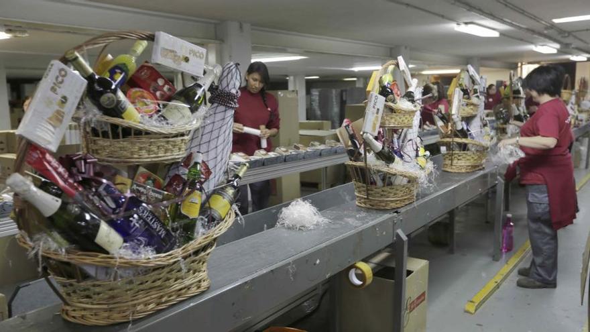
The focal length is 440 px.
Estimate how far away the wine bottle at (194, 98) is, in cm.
109.4
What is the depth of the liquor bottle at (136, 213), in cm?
96.8
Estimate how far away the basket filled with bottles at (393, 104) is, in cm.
195.3
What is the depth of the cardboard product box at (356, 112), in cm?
589.8
